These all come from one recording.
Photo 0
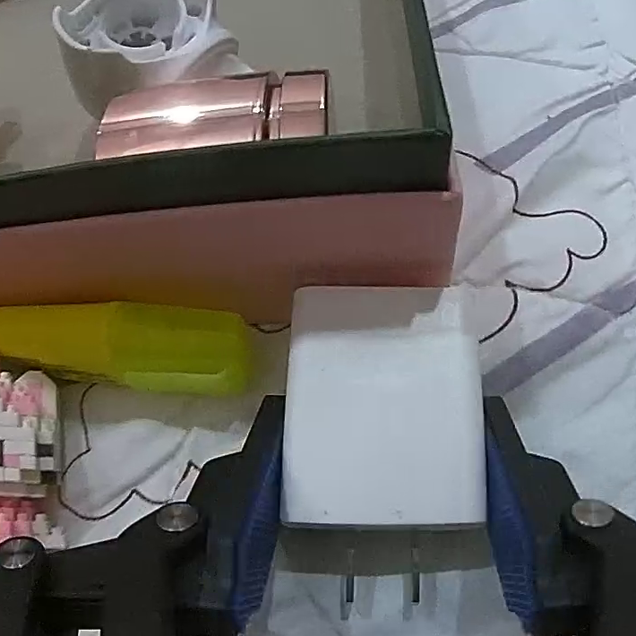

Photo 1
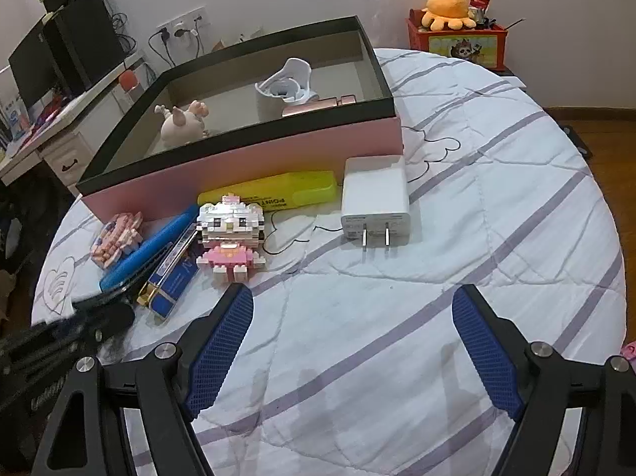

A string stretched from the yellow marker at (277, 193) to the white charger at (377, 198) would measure 0.067m.
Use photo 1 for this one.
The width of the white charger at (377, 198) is 0.038m.
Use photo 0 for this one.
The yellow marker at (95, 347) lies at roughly 0.115m from the camera.
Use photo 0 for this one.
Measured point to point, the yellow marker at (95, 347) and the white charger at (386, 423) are 0.069m apart.
